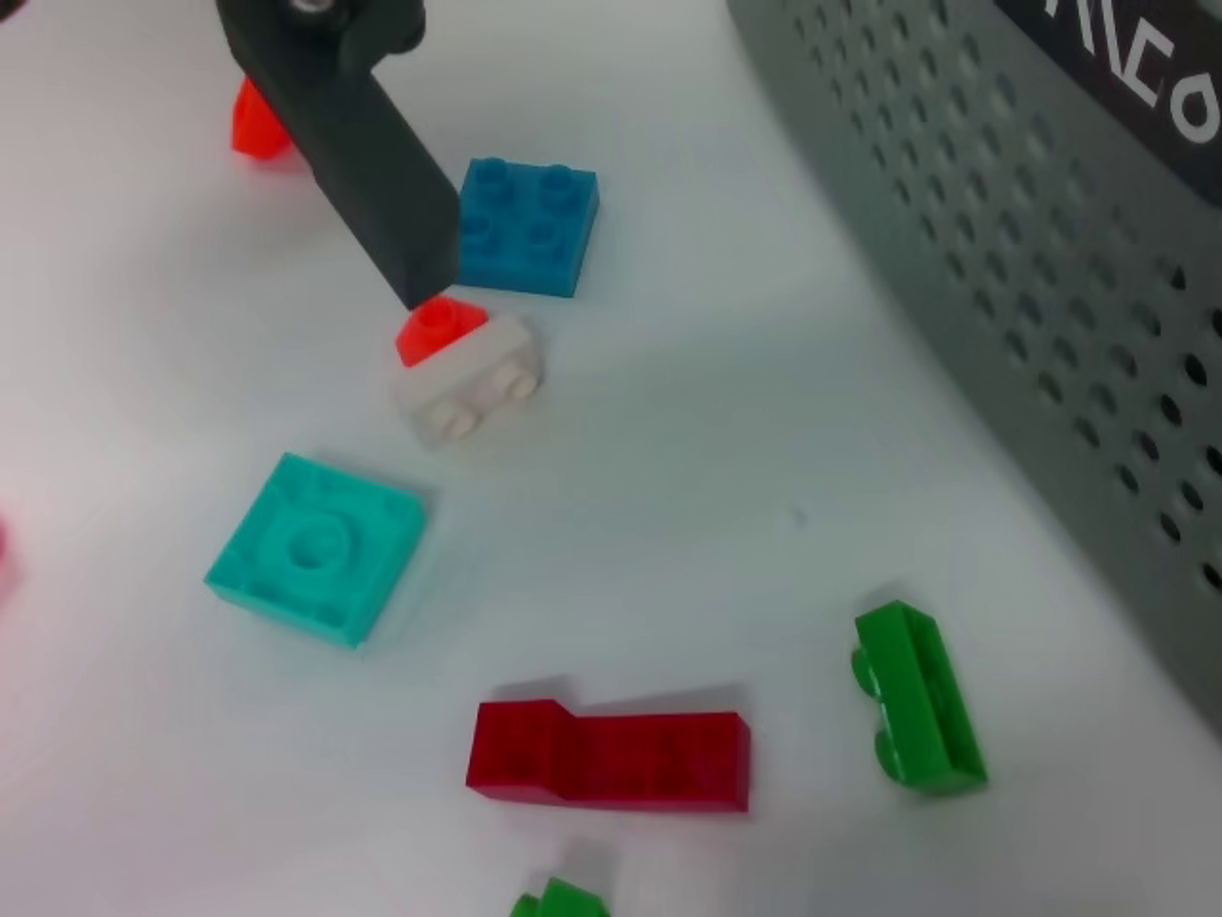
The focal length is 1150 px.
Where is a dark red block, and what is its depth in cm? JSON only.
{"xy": [608, 757], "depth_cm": 20.6}
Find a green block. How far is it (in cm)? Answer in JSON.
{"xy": [921, 698], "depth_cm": 20.1}
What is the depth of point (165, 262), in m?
0.28
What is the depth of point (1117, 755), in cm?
20.8
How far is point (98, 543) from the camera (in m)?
0.24
